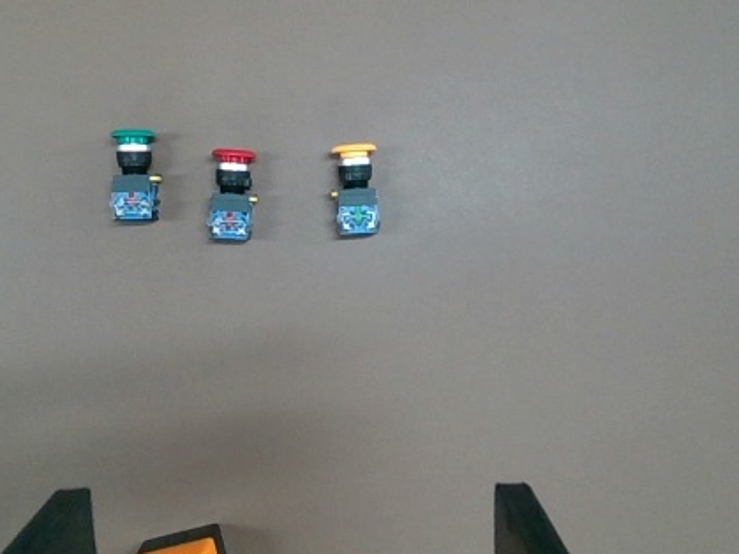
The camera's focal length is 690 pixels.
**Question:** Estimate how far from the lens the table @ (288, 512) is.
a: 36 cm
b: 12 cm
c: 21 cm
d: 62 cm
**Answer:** d

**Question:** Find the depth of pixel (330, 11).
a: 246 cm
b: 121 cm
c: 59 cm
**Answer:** c

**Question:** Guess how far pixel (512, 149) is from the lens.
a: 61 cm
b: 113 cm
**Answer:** a

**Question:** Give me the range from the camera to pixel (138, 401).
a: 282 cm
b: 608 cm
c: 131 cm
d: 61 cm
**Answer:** d

